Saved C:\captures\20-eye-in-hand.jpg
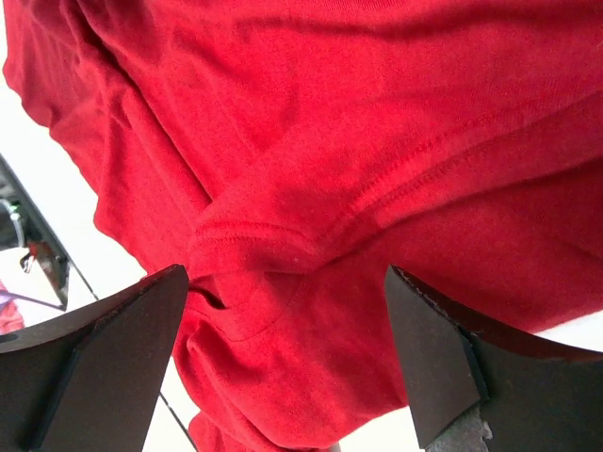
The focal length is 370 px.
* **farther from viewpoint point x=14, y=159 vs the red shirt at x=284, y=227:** Point x=14, y=159
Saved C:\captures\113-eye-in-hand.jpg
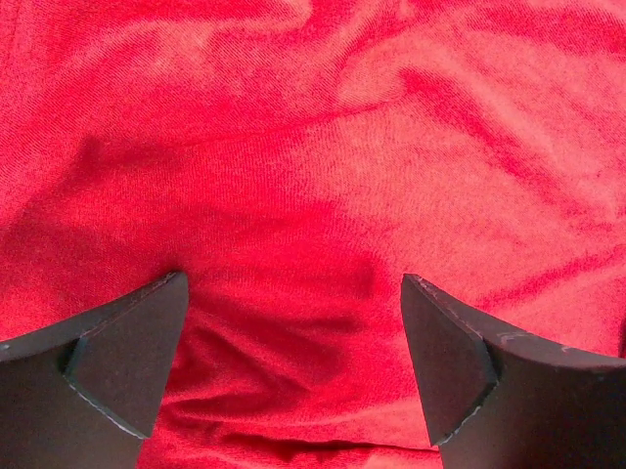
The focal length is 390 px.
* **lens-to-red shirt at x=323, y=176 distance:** 15.0 cm
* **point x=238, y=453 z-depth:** 17.8 cm
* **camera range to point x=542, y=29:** 15.3 cm
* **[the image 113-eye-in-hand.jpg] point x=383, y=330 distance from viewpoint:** 18.2 cm
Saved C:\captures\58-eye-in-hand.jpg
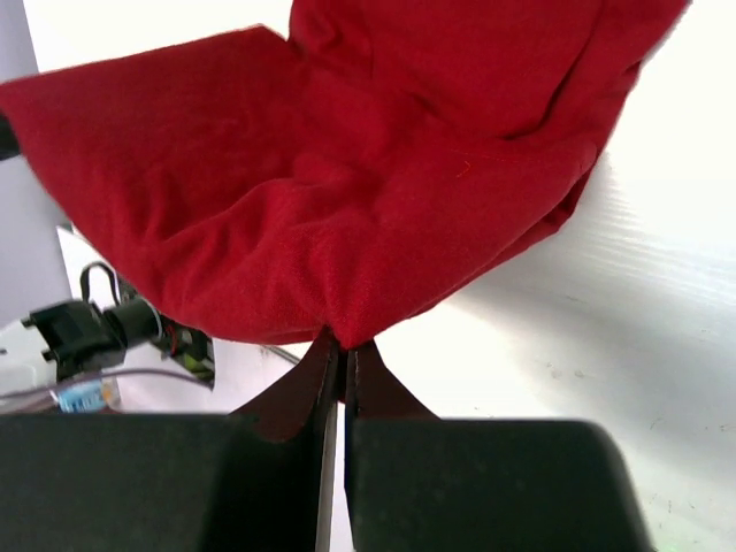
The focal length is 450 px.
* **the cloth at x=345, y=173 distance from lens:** 23.2 cm
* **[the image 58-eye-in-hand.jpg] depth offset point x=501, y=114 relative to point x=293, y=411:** 17.8 cm
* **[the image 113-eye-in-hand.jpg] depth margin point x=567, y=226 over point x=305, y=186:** 4.3 cm
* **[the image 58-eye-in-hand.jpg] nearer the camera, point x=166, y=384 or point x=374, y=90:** Point x=374, y=90
